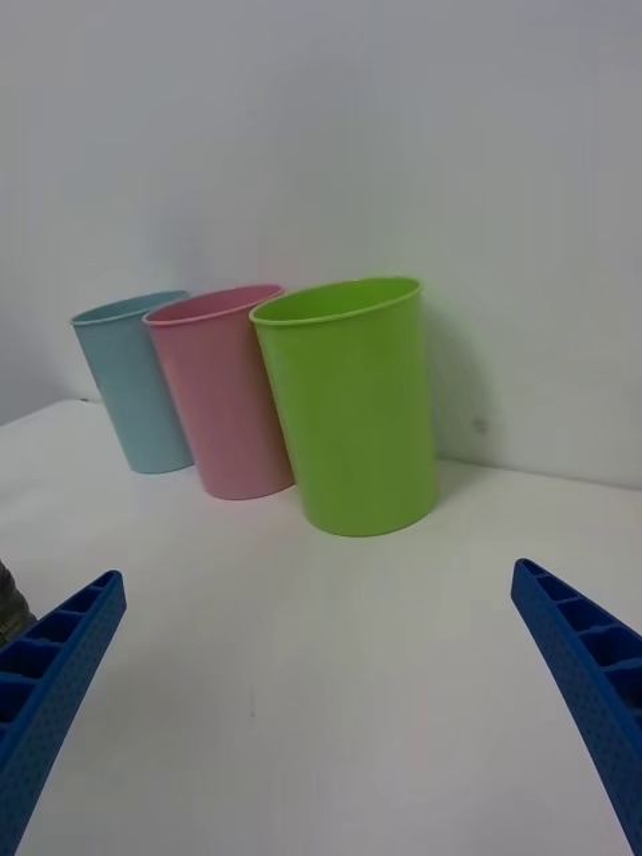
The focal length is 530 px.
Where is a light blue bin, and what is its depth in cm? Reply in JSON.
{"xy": [119, 352], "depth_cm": 65.3}
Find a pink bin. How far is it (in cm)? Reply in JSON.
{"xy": [213, 364], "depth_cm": 54.8}
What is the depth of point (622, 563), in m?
0.418
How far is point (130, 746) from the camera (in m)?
0.352
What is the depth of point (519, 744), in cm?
30.6
